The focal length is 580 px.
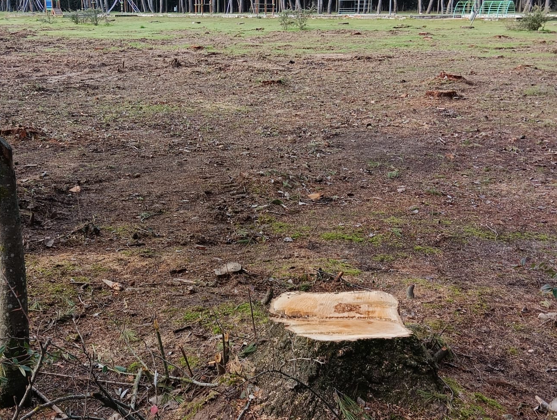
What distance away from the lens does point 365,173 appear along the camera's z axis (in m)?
6.99

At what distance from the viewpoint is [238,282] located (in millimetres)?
4058

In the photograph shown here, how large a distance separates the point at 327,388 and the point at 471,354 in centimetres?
107

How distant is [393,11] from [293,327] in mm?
51932

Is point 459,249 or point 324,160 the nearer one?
point 459,249

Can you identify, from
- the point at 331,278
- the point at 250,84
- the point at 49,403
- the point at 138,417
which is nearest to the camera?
the point at 49,403

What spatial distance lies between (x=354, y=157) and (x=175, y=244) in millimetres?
3513

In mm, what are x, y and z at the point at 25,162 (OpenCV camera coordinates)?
(-3095, -578, 6844)

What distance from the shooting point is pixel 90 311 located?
3615 millimetres

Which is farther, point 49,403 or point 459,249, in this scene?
point 459,249

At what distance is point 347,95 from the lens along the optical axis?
1146 cm

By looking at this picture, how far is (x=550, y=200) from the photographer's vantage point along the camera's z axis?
618 cm

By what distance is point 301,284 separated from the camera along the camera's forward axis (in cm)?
373

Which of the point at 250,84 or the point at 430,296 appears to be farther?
the point at 250,84

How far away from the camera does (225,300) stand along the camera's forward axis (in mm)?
3774

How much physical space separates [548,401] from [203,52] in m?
15.9

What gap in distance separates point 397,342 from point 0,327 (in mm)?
1842

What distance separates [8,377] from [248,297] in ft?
5.31

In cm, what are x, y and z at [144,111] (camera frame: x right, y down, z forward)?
(-237, -173, 999)

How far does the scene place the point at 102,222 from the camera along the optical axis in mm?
5158

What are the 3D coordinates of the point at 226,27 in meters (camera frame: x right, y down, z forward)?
(-2.59, -9.10, 28.51)

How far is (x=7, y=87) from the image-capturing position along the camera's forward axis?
38.6ft

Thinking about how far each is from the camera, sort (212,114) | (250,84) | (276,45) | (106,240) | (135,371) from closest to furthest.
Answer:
(135,371) → (106,240) → (212,114) → (250,84) → (276,45)
